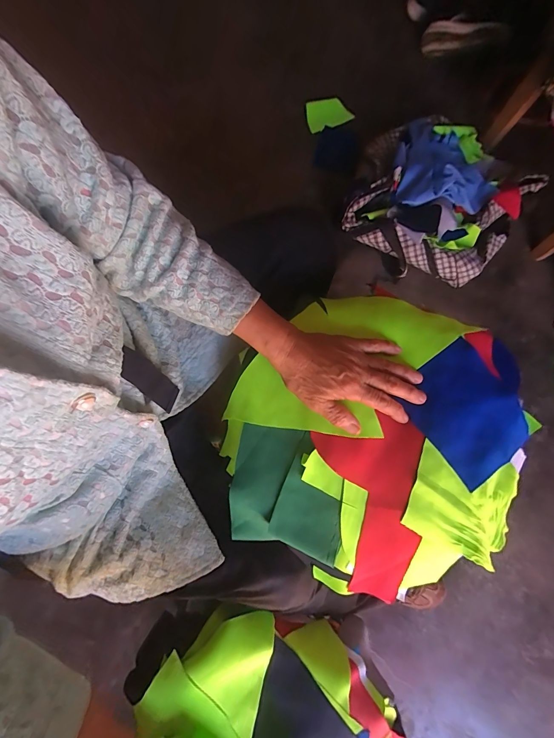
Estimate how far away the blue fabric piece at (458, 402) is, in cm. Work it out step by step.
Edges: (425, 362), (509, 462)
Actual span ≈ 15.2 cm
Apparent span = √((509 − 425)² + (462 − 362)²) = 131 px
Focal length ≈ 330 px
Distance from the camera = focal length × actual span ÷ apparent span = 330 × 15.2 ÷ 131 = 38.3 cm
